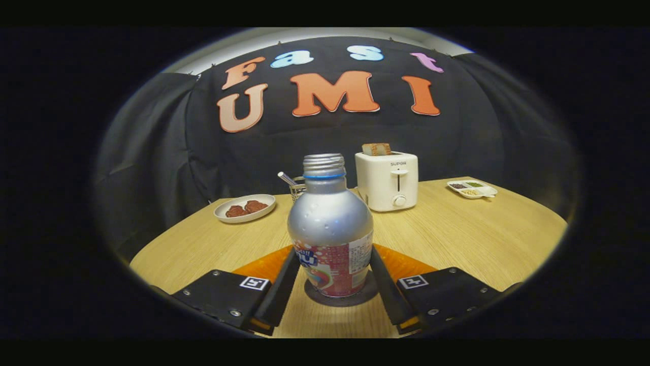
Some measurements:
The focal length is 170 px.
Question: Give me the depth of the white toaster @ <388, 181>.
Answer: Looks like 39.3 cm.

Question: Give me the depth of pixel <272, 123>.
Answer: Looks like 78.4 cm.

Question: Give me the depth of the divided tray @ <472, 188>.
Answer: Looks like 43.2 cm.

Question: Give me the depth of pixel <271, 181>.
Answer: Looks like 89.9 cm.

